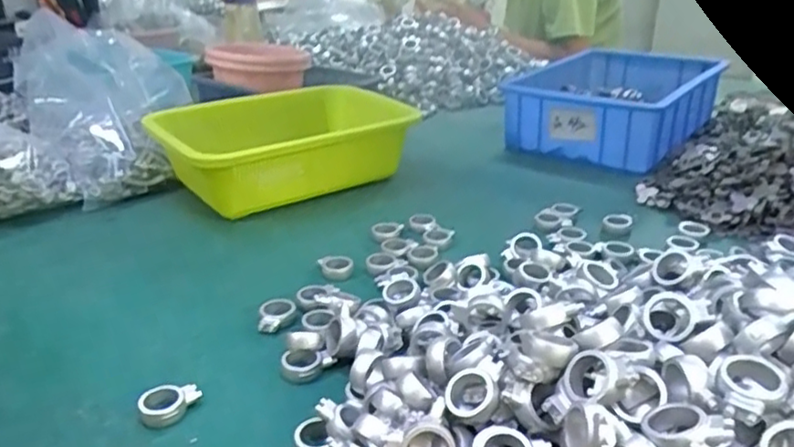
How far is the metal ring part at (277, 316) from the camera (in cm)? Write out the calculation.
Endpoints: (258, 313), (296, 313)
Actual span ~ 2.8 cm
Apparent span = 296 - 258 = 38 px
Focal length ~ 620 px
Depth = focal length * actual span / apparent span = 620 * 2.8 / 38 = 45.7 cm
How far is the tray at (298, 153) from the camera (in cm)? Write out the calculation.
Endpoints: (169, 162), (422, 117)
Actual span ~ 28.6 cm
Apparent span = sqrt((422 - 169)**2 + (162 - 117)**2) = 257 px
Depth = focal length * actual span / apparent span = 620 * 28.6 / 257 = 69.0 cm
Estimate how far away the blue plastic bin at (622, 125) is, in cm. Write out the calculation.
Endpoints: (500, 88), (713, 109)
Actual span ~ 28.4 cm
Apparent span = sqrt((713 - 500)**2 + (109 - 88)**2) = 214 px
Depth = focal length * actual span / apparent span = 620 * 28.4 / 214 = 82.3 cm
